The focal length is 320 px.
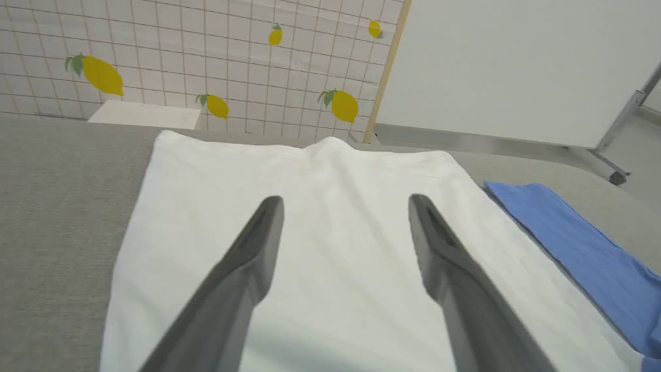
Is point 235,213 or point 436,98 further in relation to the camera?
point 436,98

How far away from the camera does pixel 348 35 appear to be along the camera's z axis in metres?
0.78

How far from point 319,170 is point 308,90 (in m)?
0.58

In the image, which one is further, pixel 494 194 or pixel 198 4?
pixel 198 4

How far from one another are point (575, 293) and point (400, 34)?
721 mm

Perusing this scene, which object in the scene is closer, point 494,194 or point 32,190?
point 32,190

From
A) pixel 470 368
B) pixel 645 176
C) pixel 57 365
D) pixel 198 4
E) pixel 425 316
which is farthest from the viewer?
pixel 645 176

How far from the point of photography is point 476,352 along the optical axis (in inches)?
2.48

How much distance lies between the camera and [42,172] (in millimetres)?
249

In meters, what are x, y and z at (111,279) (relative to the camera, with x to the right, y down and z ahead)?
(-0.132, 0.056, 0.190)

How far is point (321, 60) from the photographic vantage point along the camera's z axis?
807mm

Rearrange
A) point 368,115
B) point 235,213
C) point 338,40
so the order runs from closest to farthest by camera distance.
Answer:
point 235,213, point 338,40, point 368,115

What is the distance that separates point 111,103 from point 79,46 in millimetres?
138

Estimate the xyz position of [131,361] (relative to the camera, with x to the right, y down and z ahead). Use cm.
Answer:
(-9.9, 8.8, 15.6)

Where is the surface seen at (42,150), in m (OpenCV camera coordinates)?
(-0.255, -0.032, 0.274)

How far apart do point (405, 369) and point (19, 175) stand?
0.32m

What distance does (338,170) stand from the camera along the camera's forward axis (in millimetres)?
329

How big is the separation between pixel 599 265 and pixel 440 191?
166 mm

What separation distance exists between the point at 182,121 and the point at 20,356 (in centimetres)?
70.4

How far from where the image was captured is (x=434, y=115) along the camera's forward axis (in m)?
1.16

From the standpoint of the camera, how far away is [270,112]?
0.87 meters

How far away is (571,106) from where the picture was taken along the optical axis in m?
1.24

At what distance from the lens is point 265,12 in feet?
2.36
